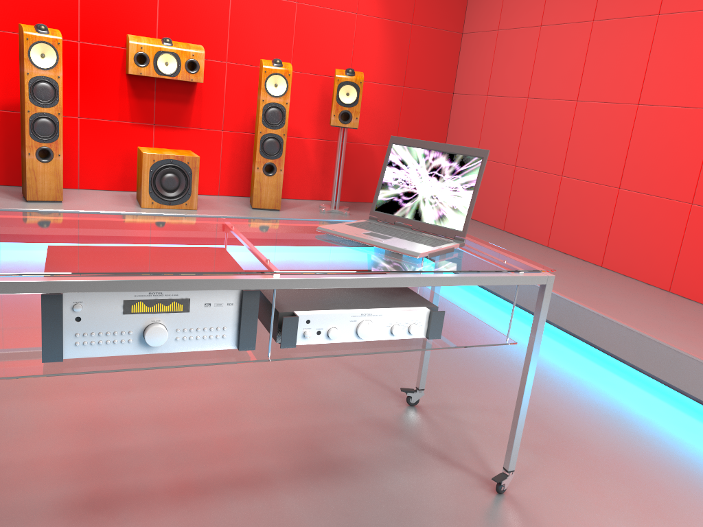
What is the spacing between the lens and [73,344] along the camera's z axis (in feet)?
4.02

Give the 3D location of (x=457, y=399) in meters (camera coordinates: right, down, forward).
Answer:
(0.41, 0.53, 2.37)

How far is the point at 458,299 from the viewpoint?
12.0 feet

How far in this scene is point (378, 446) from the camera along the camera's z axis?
6.47ft

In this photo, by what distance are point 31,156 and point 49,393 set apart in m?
2.15

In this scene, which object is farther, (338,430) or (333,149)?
(333,149)

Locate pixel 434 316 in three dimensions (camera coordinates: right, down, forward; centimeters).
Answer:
(21, 14, 155)

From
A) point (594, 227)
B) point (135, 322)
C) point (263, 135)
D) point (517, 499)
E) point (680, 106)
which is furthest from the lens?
point (263, 135)

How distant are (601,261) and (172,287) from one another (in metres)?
3.26

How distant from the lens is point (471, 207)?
176 centimetres

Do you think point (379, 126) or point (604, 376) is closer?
point (604, 376)

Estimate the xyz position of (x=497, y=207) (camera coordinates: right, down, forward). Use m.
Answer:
(1.15, -0.44, 4.79)

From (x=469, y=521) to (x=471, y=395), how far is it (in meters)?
0.79

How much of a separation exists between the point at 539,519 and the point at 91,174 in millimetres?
3809

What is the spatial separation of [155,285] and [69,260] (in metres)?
0.18

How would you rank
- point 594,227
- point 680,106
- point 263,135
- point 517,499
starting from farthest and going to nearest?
1. point 263,135
2. point 594,227
3. point 680,106
4. point 517,499

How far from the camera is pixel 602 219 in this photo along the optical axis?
3.84m

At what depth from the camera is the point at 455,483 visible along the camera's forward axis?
1.82m

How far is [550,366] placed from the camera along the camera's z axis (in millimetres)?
2802

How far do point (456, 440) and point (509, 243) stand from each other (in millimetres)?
2407

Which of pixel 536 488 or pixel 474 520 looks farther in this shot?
pixel 536 488

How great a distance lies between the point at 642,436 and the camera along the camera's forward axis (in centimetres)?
225

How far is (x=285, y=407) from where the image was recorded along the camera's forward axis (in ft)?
7.06
